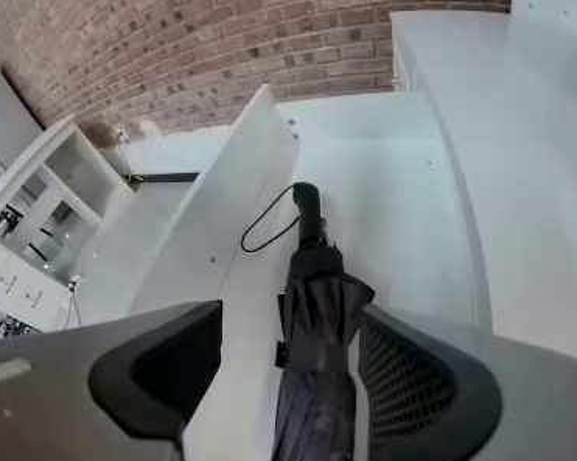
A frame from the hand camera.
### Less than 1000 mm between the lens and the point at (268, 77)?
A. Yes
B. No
A

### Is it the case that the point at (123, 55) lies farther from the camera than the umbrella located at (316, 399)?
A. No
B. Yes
B

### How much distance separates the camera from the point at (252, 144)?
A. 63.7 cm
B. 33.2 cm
B

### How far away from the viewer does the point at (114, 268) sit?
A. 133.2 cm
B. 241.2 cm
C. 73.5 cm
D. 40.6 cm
A

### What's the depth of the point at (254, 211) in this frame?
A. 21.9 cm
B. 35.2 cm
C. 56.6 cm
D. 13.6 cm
B

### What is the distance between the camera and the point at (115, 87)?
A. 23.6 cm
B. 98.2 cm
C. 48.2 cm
B

